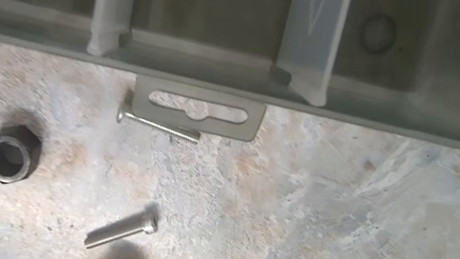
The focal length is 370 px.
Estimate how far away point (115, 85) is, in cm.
16.6
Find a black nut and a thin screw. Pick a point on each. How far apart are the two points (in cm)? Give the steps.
Black nut: at (10, 154), depth ≈ 16.2 cm
Thin screw: at (142, 221), depth ≈ 17.4 cm
Offset across the image ≈ 6.4 cm
Depth offset = 17.4 − 16.2 = 1.2 cm
Distance = √(offset across the image² + depth offset²) = √(6.4² + 1.2²) = 6.5 cm
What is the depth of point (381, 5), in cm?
15.5
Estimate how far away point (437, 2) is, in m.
0.155
